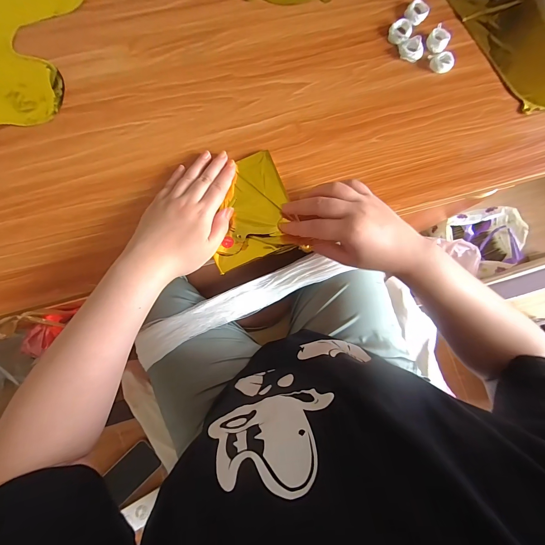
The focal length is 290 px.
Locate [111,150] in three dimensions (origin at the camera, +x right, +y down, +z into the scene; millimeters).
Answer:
(-201, -153, 365)

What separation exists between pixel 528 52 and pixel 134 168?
65.6 cm

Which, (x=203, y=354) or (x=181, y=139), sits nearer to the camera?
(x=181, y=139)

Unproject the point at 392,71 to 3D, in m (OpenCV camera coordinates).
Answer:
(0.163, -0.273, 0.396)

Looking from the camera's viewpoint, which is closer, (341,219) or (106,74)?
(341,219)

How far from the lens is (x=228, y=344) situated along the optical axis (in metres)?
0.561

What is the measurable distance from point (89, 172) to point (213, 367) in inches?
14.68

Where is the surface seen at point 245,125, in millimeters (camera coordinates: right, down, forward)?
(-35, -188, 373)

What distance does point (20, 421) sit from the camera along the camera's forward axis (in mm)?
267

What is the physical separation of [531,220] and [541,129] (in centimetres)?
112.4

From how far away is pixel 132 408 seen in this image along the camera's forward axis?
1.990 feet

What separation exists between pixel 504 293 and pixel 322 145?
0.619 m

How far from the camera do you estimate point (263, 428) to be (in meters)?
0.270

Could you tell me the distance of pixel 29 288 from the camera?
0.331m

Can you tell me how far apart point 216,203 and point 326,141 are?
0.167 metres

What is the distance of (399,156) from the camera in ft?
1.262

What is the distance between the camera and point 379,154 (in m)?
0.380

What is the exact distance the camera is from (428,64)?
398mm

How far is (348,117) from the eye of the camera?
385 millimetres

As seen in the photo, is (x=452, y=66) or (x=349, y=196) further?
(x=452, y=66)

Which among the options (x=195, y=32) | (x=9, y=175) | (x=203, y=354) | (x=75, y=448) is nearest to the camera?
(x=75, y=448)

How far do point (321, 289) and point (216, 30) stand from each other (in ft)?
1.457

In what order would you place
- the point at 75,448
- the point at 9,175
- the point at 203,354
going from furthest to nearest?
1. the point at 203,354
2. the point at 9,175
3. the point at 75,448
